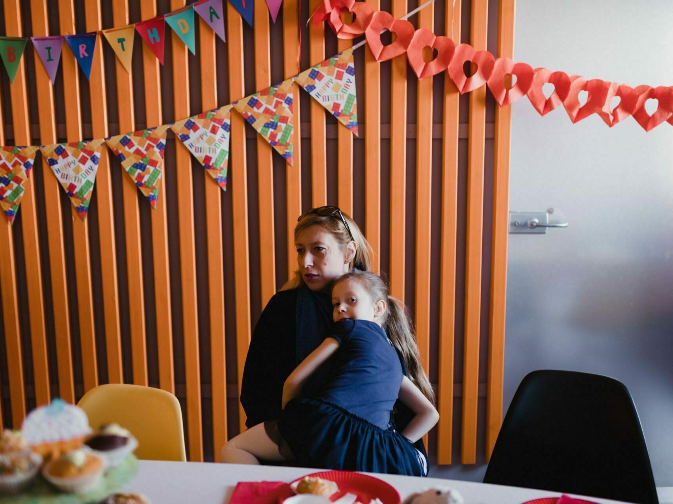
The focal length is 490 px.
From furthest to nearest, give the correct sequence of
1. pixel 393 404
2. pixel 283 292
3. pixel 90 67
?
1. pixel 90 67
2. pixel 283 292
3. pixel 393 404

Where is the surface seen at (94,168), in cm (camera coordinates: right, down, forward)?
(-110, -38, 221)

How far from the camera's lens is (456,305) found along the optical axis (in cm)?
240

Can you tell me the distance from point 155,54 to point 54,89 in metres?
0.51

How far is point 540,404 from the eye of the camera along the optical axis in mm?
1487

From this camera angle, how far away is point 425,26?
2.21 meters

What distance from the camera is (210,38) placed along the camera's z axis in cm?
219

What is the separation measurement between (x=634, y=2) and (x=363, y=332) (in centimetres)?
213

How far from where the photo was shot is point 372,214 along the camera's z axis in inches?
90.0

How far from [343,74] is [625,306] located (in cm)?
180

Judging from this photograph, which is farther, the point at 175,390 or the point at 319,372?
the point at 175,390

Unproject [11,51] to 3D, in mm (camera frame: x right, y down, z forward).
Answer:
(-1450, -896, 2147)

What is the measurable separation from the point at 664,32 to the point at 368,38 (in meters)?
1.44

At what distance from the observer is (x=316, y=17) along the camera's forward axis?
2.14m

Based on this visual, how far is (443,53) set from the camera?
86.0 inches

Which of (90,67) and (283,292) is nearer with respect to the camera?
(283,292)

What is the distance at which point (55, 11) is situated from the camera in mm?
2187

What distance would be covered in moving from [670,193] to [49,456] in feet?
9.10

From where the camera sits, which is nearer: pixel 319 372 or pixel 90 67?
pixel 319 372

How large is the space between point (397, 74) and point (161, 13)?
1.10 meters

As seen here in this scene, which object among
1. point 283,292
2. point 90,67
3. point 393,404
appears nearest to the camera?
point 393,404

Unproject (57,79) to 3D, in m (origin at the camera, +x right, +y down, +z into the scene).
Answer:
(-1.28, -0.79, 2.21)

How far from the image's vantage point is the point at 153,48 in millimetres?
2147
